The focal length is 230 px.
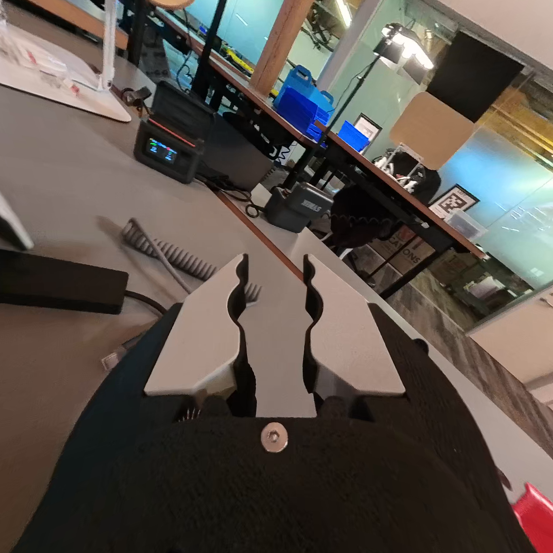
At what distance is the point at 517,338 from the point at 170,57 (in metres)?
5.929

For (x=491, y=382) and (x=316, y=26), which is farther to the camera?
(x=316, y=26)

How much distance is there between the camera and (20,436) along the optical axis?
0.101 m

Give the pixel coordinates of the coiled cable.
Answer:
(170, 254)

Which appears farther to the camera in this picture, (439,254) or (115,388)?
(439,254)

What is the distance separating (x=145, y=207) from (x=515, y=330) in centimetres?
429.2

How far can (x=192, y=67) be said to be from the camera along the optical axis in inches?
137.95

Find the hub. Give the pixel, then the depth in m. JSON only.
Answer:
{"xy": [60, 287], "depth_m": 0.140}

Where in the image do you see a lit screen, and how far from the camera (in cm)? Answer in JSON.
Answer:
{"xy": [167, 152], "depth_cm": 29.5}

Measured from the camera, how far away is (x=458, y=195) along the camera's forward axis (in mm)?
2003

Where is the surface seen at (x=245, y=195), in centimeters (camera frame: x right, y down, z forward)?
(-5.4, -14.0, 40.1)

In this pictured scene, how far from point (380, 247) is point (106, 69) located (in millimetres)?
3732

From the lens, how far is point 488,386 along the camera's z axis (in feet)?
7.939

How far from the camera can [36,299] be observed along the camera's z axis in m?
0.132

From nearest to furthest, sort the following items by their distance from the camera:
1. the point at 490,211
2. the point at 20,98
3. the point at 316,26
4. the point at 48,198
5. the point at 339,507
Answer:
1. the point at 339,507
2. the point at 48,198
3. the point at 20,98
4. the point at 490,211
5. the point at 316,26

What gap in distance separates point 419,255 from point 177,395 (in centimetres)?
398.8

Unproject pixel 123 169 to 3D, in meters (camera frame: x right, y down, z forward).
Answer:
(-0.180, -0.126, 0.273)

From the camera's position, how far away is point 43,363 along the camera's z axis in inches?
4.78

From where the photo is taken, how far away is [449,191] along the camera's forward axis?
6.685 ft

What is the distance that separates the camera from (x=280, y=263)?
0.325 meters
